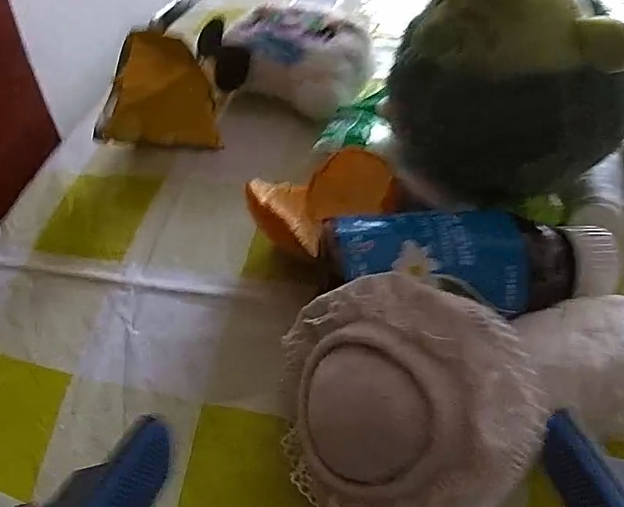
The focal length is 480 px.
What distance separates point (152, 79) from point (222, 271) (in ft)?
0.35

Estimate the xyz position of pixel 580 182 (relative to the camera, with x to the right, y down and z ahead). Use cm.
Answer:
(11.6, -3.3, 18.4)

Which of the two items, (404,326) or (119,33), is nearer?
(404,326)

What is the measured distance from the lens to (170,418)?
6.09 inches

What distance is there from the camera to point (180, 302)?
185mm

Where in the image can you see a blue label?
(451, 259)

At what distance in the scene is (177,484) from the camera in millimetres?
139

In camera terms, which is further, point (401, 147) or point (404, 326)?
point (401, 147)

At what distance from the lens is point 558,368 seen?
0.12 m

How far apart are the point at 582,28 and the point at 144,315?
0.627ft

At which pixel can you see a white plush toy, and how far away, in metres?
[302,56], 0.238 metres

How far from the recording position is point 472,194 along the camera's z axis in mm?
178

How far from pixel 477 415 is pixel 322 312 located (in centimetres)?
5.1

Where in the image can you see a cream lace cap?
(411,408)

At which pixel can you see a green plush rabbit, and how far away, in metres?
(513,87), 0.143 metres

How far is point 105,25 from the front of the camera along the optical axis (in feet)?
1.79

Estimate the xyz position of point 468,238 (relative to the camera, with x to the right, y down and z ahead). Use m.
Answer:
(0.049, -0.005, 0.145)

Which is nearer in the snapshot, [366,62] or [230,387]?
[230,387]

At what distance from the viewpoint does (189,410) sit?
0.513 feet

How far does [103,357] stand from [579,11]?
0.21m

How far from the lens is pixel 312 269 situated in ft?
0.63
